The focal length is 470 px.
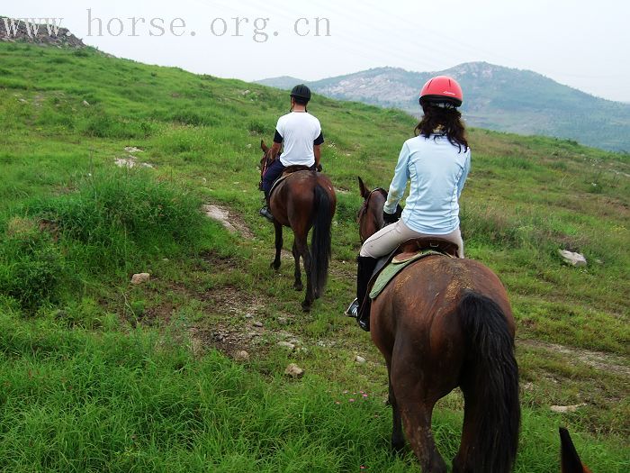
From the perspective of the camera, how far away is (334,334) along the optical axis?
534cm

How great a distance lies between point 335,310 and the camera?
19.5 feet

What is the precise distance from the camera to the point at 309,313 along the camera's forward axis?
229 inches

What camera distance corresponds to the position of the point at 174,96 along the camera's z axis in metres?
20.0

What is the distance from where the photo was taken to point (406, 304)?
2.62m

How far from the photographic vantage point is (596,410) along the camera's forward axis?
431 cm

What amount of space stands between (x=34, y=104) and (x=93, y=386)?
14.1 metres

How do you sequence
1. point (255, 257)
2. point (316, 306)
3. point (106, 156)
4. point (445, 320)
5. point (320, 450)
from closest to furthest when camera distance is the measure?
point (445, 320), point (320, 450), point (316, 306), point (255, 257), point (106, 156)

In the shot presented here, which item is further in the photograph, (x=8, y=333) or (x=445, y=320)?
(x=8, y=333)

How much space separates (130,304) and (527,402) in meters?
4.14

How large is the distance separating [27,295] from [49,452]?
2.44 m

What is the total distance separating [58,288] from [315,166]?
3545 mm

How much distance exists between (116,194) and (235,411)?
404 cm

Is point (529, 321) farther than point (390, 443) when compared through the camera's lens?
Yes

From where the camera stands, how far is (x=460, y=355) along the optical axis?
7.65 ft

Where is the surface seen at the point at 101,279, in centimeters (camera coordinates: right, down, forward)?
(-250, 51, 554)

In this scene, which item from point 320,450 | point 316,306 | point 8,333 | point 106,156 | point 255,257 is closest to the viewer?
point 320,450

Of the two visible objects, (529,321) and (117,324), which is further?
(529,321)

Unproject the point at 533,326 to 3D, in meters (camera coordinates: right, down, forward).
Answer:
(2.78, 1.15, 6.04)

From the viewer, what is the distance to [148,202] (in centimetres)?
659

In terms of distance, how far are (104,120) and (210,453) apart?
1281 centimetres

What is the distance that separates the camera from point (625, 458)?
132 inches

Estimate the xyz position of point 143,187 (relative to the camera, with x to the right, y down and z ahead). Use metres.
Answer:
(-2.43, -0.69, 6.72)
